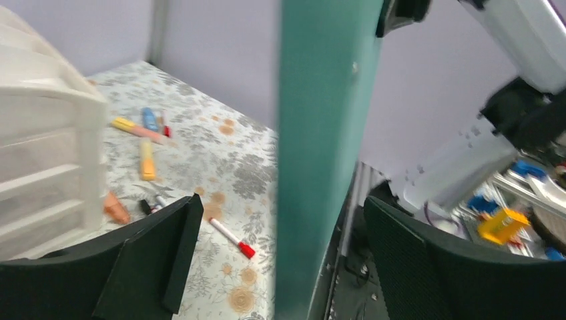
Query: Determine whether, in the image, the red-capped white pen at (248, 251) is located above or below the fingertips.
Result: below
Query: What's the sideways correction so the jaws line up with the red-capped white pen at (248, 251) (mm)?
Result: left 61 mm
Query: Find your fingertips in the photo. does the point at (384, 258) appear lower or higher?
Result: lower
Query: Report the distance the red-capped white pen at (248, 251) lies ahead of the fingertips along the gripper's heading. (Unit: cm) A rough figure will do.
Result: 12 cm
